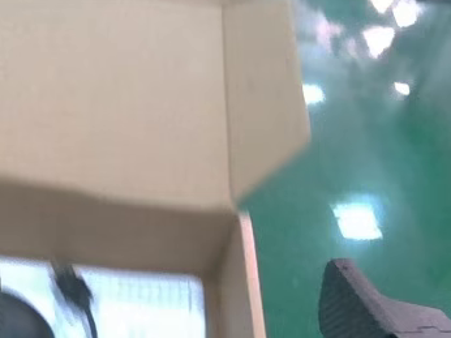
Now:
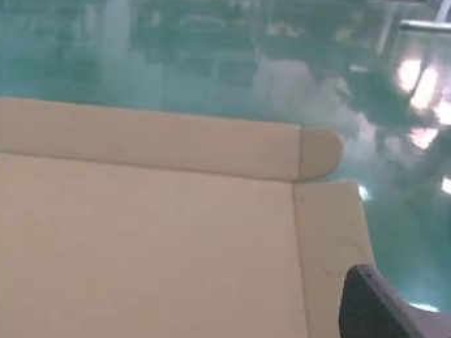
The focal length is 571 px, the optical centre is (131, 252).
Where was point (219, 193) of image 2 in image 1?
[141, 11]
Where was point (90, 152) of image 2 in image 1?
out of view
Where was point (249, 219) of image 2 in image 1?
[171, 37]
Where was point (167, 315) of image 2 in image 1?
[79, 126]
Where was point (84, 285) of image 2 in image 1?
out of view
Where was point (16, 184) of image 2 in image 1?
out of view
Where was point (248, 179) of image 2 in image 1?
out of view
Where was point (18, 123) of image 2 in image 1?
out of view
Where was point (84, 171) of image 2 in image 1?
out of view
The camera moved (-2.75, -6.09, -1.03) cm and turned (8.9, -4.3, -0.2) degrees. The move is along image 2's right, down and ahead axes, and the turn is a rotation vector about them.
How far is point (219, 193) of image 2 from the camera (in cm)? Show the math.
Match in image 1: (141, 11)
Lens distortion: small
With the camera's turn undone = (141, 11) rotated by (-8.9, 4.3, 0.2) degrees = (183, 109)
Parallax in y = 109 - 193 = -84 px
Pixels from centre = 109 - 252 = -143 px
Depth = (focal length * move down - pixels from centre * move ahead) / parallax = (571 * (-6.09) - (-143) * (-1.03)) / (-84) = (-3477.39 - 147.29) / (-84) = -3624.68 / (-84) = 43.2 cm
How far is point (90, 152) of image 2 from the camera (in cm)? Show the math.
Match in image 1: out of view, so can't triangulate
Depth: about 42.8 cm
